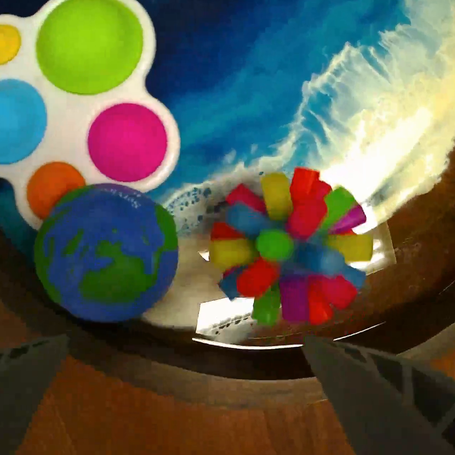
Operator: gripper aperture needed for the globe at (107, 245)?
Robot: Approx. 2 inches.
